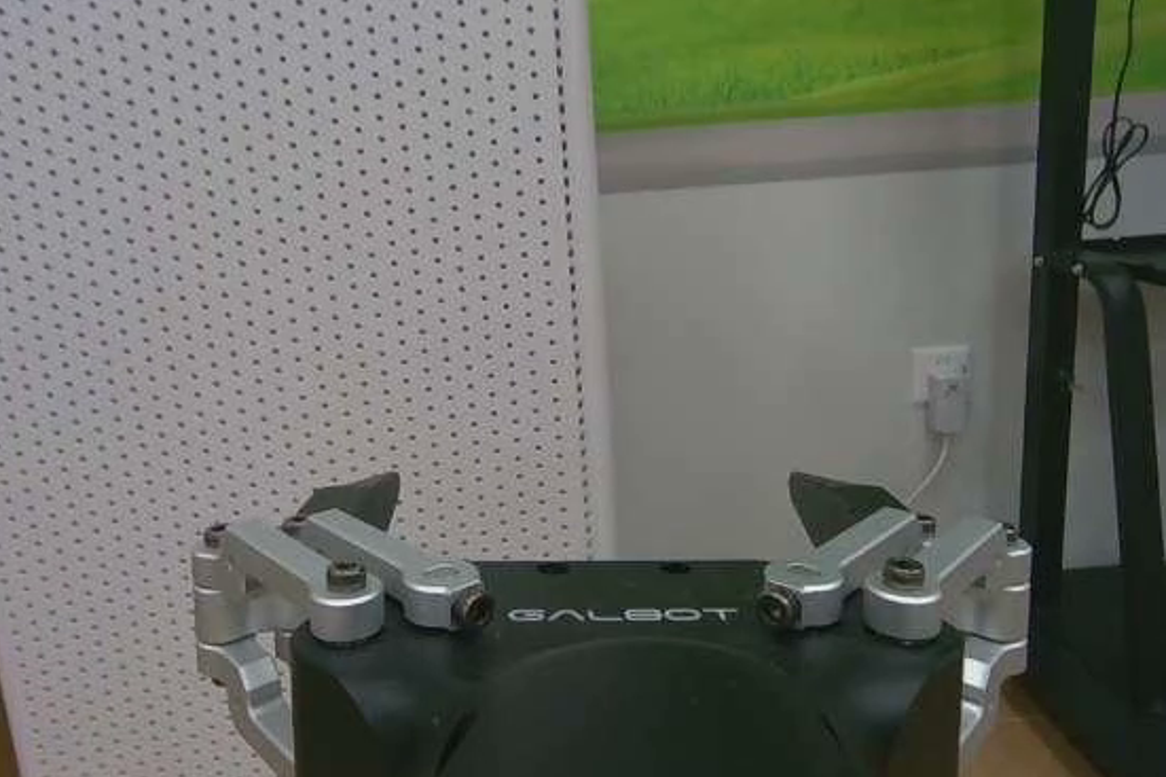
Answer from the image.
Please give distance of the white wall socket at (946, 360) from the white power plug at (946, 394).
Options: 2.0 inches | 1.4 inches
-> 2.0 inches
